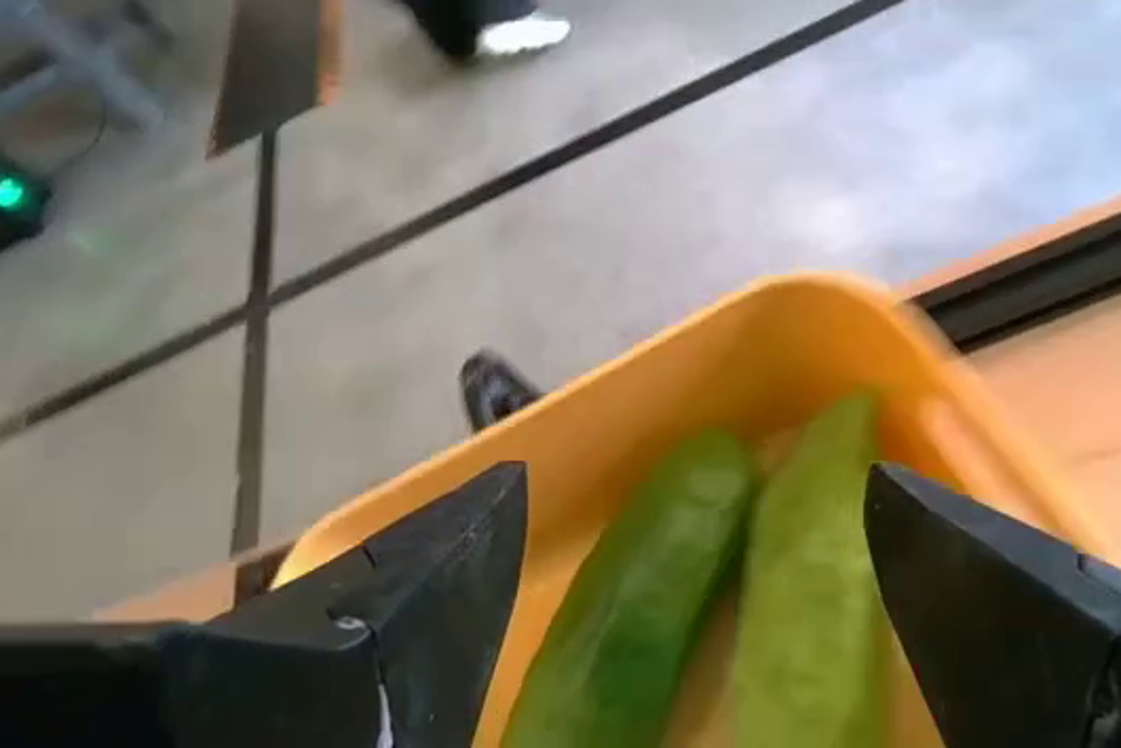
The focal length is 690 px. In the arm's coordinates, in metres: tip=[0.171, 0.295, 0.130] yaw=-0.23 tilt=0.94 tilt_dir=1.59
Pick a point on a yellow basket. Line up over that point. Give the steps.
Yellow basket: pixel (805, 349)
Going straight down, the gripper lands at: (779, 601)
Error right in the picture ≈ 0.015 m
Error up in the picture ≈ 0.071 m
Picture right, in the arm's axes = (cos(yaw), sin(yaw)) = (cos(-0.23), sin(-0.23)) = (0.974, -0.228)
Picture up, in the arm's axes = (-sin(yaw), cos(yaw)) = (0.228, 0.974)
Move = error right × picture right + error up × picture up = 0.015 × (0.974, -0.228) + 0.071 × (0.228, 0.974) = (0.031, 0.066) m
Goal = tip + move = (0.171, 0.295) + (0.031, 0.066) = (0.202, 0.361) m
Distance to move = √(0.031² + 0.066²) = 0.073 m
Lined up before moving (within 0.02 m)? 0.073 ≥ 0.02, so no
